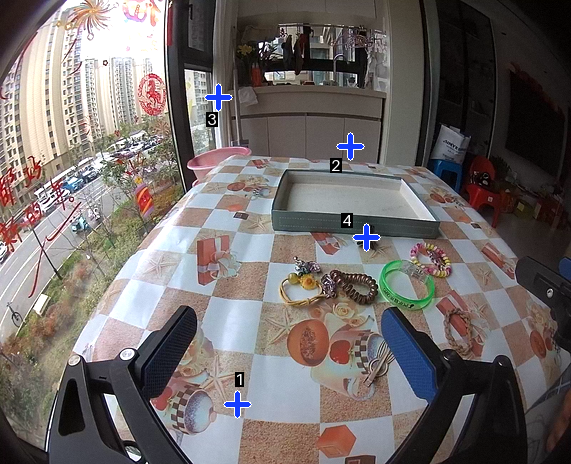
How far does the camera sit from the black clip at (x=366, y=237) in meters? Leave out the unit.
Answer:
0.313
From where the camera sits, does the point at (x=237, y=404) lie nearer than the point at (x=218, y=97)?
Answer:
Yes
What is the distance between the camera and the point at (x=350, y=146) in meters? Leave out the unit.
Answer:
1.541
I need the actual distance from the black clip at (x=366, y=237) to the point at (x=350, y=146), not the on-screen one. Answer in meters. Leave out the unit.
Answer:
1.486
